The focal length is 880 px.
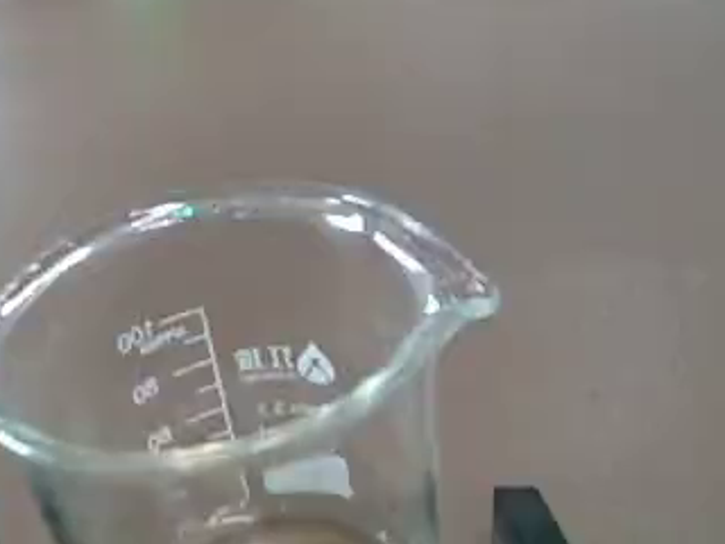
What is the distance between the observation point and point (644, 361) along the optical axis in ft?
0.66

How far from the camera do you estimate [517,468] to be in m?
0.18

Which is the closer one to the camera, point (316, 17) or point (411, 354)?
point (411, 354)

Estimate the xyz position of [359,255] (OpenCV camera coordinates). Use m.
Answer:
(-0.001, -0.003, 0.126)

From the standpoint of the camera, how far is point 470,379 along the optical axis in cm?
20.2

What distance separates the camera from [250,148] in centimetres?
31.7

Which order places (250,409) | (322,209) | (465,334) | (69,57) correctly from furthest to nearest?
1. (69,57)
2. (465,334)
3. (250,409)
4. (322,209)

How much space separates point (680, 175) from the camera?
0.27m

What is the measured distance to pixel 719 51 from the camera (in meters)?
0.35

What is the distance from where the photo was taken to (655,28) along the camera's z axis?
1.229 feet

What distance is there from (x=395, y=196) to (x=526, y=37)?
14.9 cm

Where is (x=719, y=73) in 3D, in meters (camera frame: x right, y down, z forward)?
(0.132, -0.074, 0.328)

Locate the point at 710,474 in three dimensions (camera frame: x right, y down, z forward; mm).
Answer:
(65, 37, 173)

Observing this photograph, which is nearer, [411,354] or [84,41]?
[411,354]

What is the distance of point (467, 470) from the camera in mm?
179

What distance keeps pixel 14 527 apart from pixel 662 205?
0.19 m

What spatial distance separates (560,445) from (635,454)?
14 mm

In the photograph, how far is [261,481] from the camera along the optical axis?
0.15 m

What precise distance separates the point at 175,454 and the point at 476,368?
0.373 ft

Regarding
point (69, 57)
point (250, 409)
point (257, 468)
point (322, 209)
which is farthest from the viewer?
point (69, 57)

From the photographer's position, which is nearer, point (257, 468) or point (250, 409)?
point (257, 468)

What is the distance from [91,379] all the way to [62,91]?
0.30 meters

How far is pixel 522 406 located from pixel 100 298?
9.9 centimetres
